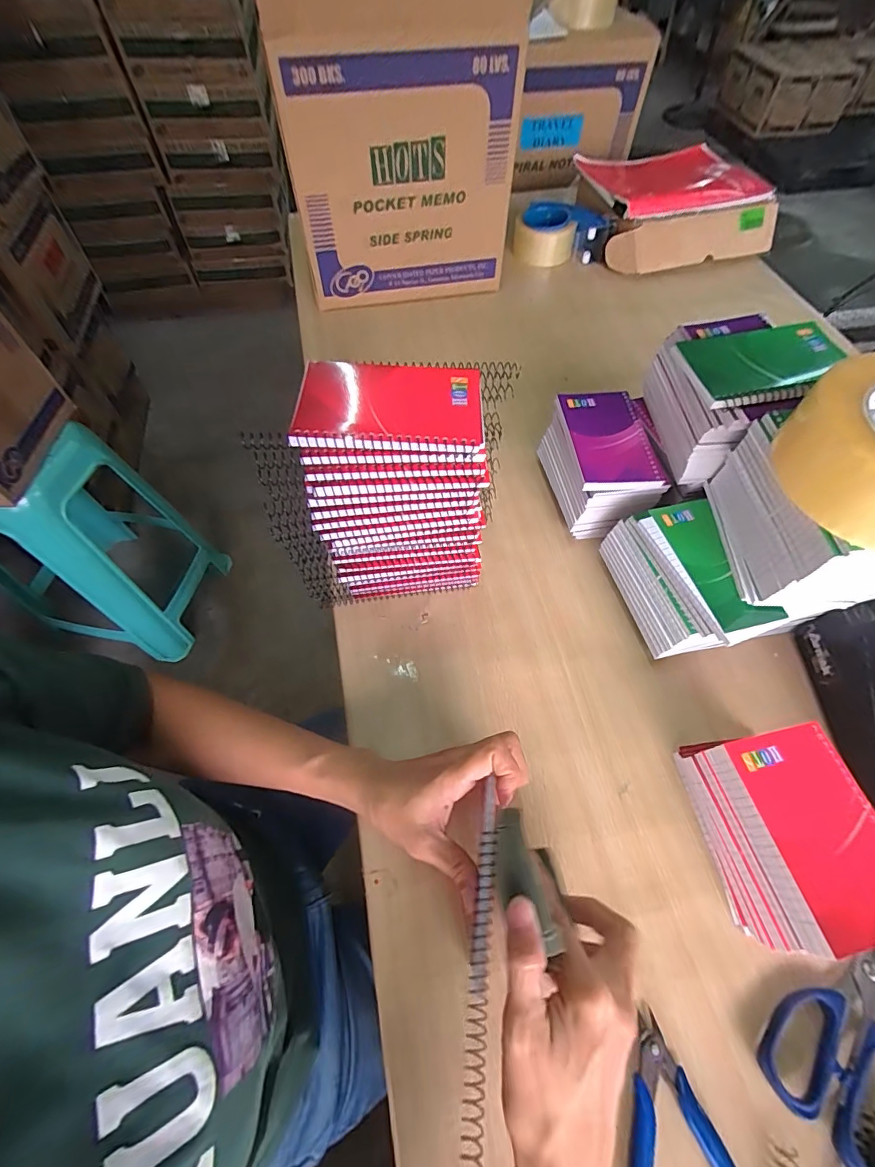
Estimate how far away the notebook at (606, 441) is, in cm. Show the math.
Edge pixels: (559, 395), (664, 489)
Real size ≈ 14.6 cm
Apparent size = sqrt((664 - 559)^2 + (489 - 395)^2) = 141 px
Focal length ≈ 460 px
Depth = focal length * real size / apparent size = 460 * 14.6 / 141 = 47.6 cm
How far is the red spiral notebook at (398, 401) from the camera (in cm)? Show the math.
Edge pixels: (296, 403), (481, 408)
Real size ≈ 13.4 cm
Apparent size = sqrt((481 - 296)^2 + (408 - 403)^2) = 185 px
Depth = focal length * real size / apparent size = 460 * 13.4 / 185 = 33.3 cm
